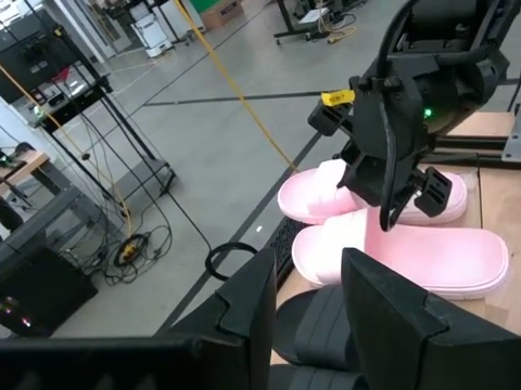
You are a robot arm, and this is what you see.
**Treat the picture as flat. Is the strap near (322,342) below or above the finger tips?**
The strap near (322,342) appears below the finger tips in the picture.

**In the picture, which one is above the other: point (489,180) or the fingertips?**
In the picture, point (489,180) is above the fingertips.

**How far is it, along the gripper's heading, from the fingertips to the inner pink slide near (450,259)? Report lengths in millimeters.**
I'd say 235 millimeters.

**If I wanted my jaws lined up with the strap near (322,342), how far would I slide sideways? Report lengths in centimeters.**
Close to 3.5 centimeters right.

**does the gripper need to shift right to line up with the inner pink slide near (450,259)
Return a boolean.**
true

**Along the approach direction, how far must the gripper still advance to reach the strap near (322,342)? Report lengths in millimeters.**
That'd be 169 millimeters.

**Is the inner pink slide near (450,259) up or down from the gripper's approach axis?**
Move down.

